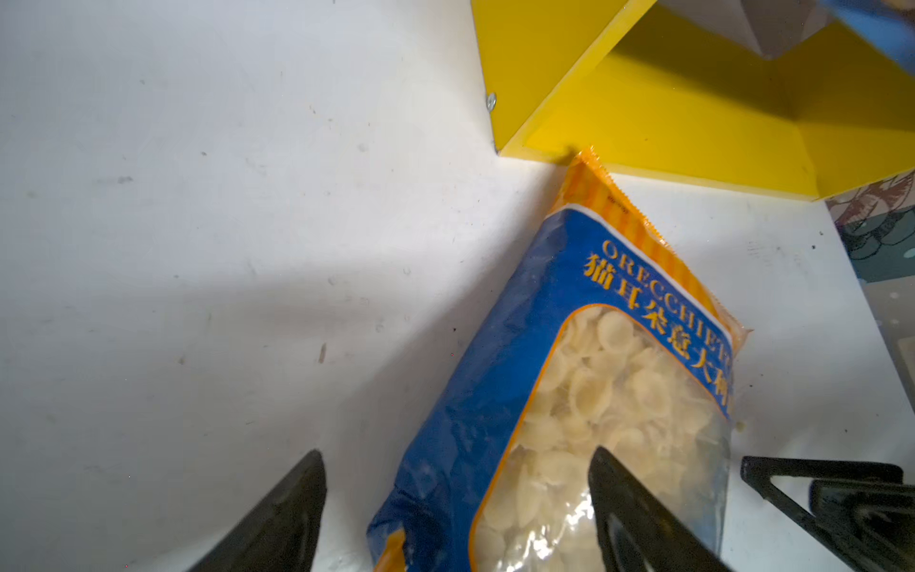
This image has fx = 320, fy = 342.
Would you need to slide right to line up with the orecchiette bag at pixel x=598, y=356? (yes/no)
Yes
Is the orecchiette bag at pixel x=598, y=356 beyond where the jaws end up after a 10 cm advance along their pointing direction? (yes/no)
No
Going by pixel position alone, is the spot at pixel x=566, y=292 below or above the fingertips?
Above
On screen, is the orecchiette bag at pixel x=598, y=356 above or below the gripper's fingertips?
Above
